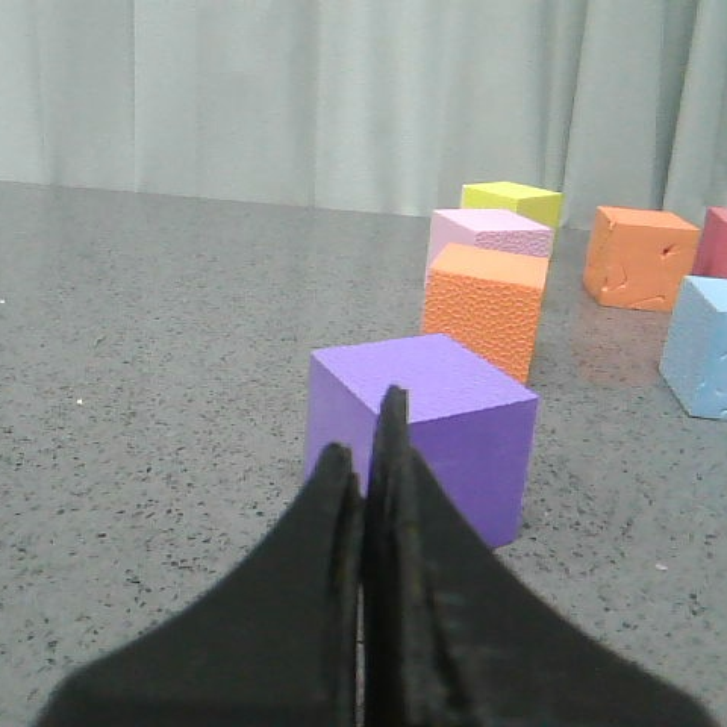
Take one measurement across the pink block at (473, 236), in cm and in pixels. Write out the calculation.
Physical size ~ 7.9 cm
Endpoints: (429, 244), (543, 224)
Apparent size = sqrt((543 - 429)**2 + (244 - 224)**2) = 116 px
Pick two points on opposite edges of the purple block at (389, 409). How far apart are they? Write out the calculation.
Physical size ~ 8.3 cm
Endpoints: (309, 377), (527, 464)
Apparent size = sqrt((527 - 309)**2 + (464 - 377)**2) = 235 px
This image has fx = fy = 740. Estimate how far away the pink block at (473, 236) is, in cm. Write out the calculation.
Distance = focal length * physical size / apparent size = 740 * 7.9 / 116 = 50.4 cm
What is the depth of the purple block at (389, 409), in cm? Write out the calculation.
Distance = focal length * physical size / apparent size = 740 * 8.3 / 235 = 26.1 cm
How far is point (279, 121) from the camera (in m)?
0.740
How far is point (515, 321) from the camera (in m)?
0.380
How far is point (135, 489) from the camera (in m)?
0.283
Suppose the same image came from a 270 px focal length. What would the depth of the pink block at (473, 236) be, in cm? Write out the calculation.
Distance = focal length * physical size / apparent size = 270 * 7.9 / 116 = 18.4 cm
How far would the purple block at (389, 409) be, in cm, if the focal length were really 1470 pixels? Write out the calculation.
Distance = focal length * physical size / apparent size = 1470 * 8.3 / 235 = 51.9 cm
